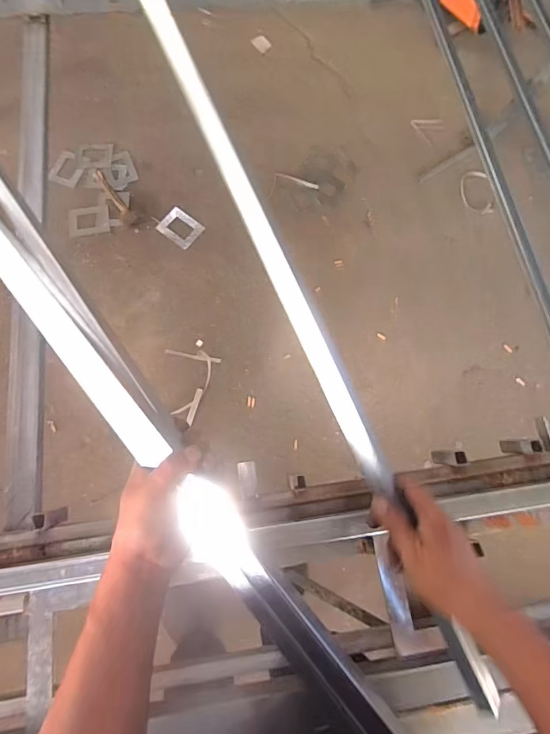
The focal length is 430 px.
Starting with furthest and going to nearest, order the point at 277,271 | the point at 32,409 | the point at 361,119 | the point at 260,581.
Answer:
1. the point at 361,119
2. the point at 32,409
3. the point at 277,271
4. the point at 260,581

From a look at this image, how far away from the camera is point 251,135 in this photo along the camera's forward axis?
78.99 inches

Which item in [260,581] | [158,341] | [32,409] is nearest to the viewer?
[260,581]

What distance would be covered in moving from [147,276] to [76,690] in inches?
55.22

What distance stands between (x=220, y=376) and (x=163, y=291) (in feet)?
1.253

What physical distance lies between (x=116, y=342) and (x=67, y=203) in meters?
1.459

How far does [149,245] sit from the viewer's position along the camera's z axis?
1626mm

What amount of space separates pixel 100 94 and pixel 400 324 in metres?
1.656

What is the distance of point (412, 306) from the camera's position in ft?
5.422

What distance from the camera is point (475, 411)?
163.0cm

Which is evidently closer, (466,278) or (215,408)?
(215,408)

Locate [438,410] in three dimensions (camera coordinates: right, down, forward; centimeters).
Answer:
(58.4, 14.4, 162.0)

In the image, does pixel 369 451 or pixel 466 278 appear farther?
pixel 466 278

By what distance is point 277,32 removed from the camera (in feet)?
6.327

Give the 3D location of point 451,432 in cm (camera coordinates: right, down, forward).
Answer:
(62.0, 21.8, 160.4)

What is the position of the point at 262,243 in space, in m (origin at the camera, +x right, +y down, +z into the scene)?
(-0.014, -0.140, 0.471)

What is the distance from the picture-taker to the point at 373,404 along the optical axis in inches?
65.60

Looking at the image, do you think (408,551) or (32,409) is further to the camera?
(32,409)

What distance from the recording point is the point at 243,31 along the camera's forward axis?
1.926m

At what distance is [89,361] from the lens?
486 millimetres

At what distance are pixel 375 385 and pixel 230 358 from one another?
21.70 inches

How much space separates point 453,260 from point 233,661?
1.548 meters

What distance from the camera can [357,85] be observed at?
1890 millimetres
